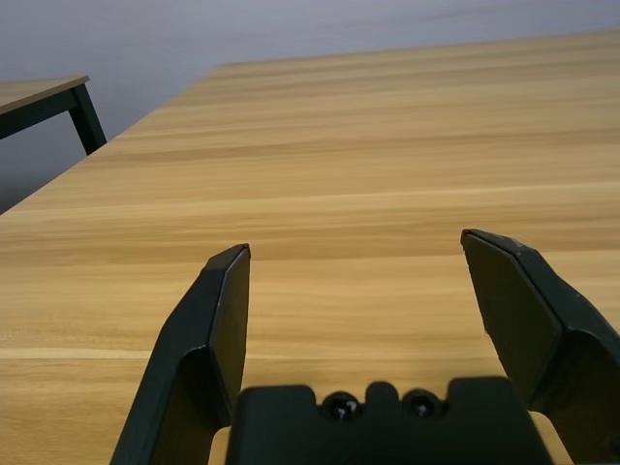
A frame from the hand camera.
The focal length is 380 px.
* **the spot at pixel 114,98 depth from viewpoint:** 84 centimeters
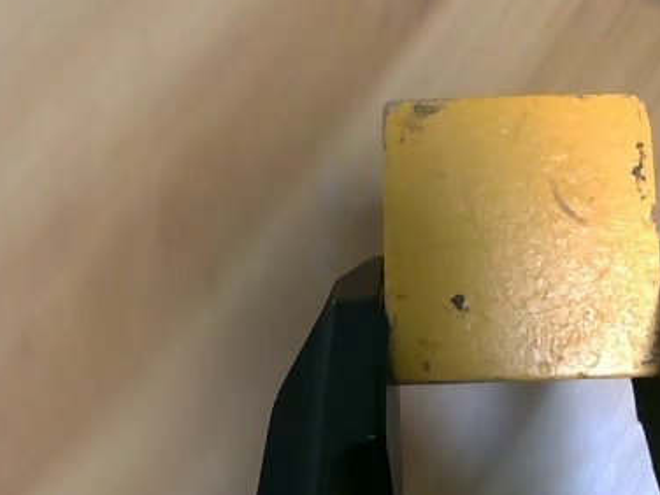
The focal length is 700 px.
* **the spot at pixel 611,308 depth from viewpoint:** 10 centimeters
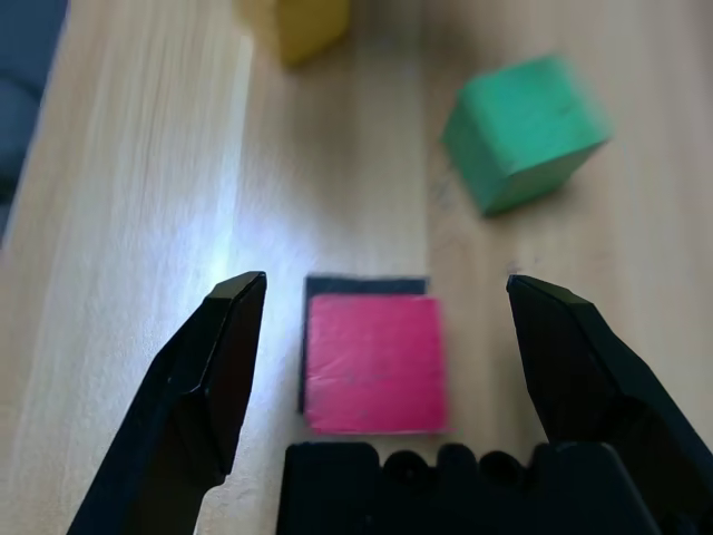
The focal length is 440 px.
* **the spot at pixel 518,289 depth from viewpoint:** 13 centimeters
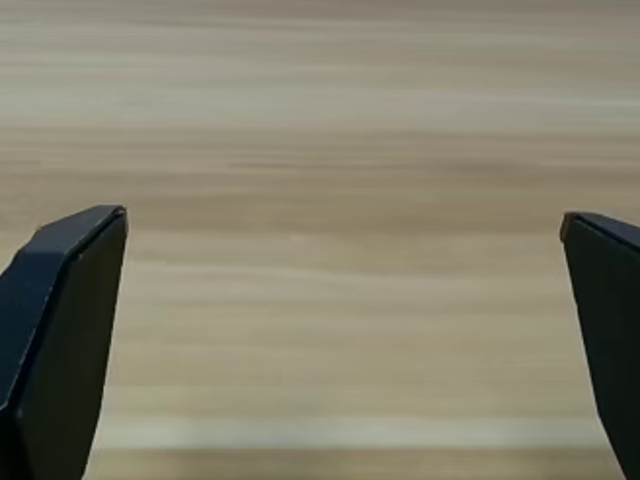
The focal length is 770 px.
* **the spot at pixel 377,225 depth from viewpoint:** 26 centimeters
